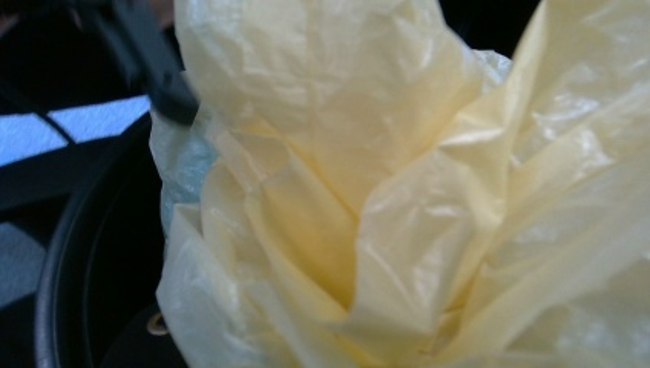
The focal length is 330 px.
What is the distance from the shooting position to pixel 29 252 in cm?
109.3

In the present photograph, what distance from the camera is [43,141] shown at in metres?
1.293

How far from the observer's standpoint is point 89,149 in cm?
45.7

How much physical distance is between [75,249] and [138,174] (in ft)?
0.163

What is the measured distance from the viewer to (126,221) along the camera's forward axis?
17.9 centimetres

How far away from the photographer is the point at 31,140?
1295 mm

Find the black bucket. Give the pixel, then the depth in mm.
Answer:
(83, 261), 154 mm

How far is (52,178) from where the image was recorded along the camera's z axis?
43.6 cm

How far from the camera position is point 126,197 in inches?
7.05

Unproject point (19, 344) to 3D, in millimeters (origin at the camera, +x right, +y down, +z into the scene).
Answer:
(-334, 176, 364)

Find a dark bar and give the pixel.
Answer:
[147,57]

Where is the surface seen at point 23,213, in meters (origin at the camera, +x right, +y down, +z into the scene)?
(-0.395, 0.040, 0.435)

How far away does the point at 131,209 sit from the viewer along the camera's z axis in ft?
0.596

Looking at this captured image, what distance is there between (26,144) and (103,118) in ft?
1.005
